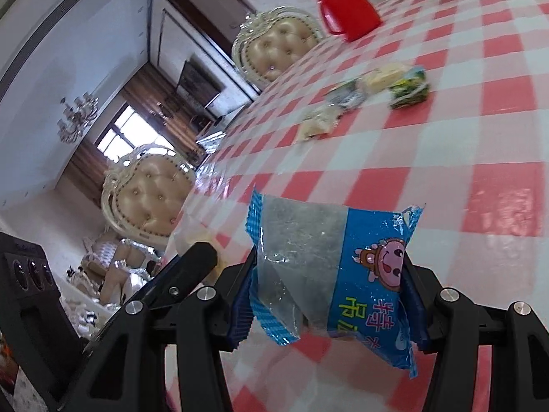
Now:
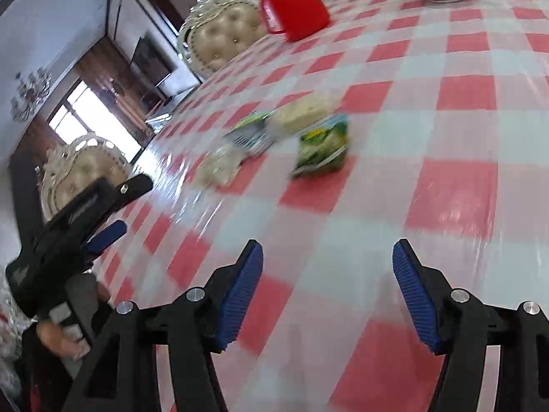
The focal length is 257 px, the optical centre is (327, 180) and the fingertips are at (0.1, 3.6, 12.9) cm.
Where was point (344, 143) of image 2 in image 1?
[426, 81]
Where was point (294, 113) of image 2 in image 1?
[379, 76]
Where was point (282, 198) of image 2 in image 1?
[385, 124]
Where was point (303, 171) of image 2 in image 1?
[401, 100]
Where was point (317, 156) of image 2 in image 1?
[409, 89]
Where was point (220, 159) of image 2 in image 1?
[321, 113]
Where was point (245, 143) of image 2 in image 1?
[341, 101]
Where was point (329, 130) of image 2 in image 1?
[411, 79]
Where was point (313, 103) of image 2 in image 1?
[392, 68]
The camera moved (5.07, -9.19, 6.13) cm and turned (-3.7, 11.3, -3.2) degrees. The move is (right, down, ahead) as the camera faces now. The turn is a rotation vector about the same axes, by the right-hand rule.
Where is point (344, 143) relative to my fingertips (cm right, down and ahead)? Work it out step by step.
Match in image 1: (426, 81)
Lens distortion: too large to triangulate
Depth by eye ≈ 20.7 cm
Right of the camera = (x - centre x) · depth / focal length = (344 - 327) · 20.7 / 257 = 1.4 cm
Down from the camera = (y - centre y) · depth / focal length = (143 - 180) · 20.7 / 257 = -3.0 cm
Offset = (right, down, depth) - fingertips = (1.4, -3.0, 20.7) - (0.1, 3.6, 12.9) = (1.3, -6.6, 7.8) cm
If I closed now, would that point be between the fingertips? no
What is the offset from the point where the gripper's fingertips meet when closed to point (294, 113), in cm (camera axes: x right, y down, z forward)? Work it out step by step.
Match in image 1: (379, 76)
Lens distortion: too large to triangulate
Depth by eye ≈ 26.7 cm
Right of the camera ≈ -3.5 cm
Down from the camera ≈ -7.1 cm
Offset = (right, down, depth) - fingertips = (-3.5, -7.1, 26.7) - (0.1, 3.6, 12.9) = (-3.6, -10.7, 13.8) cm
If I closed now, would that point be between the fingertips? no
